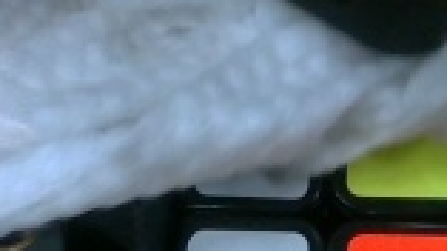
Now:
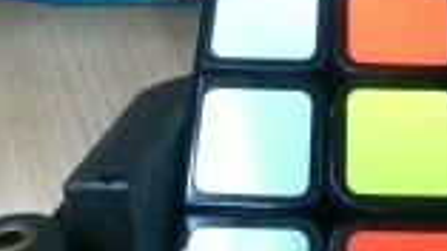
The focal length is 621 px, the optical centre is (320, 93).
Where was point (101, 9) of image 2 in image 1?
out of view
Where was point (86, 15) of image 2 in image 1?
out of view
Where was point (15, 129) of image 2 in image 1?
out of view
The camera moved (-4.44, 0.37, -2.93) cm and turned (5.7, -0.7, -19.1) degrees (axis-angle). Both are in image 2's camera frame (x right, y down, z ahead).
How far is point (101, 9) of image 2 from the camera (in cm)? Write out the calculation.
Same point in image 1: out of view, so can't triangulate
Depth by eye ≈ 21.2 cm
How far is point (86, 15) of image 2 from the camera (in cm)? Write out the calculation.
Same point in image 1: out of view, so can't triangulate
Depth by eye ≈ 21.0 cm
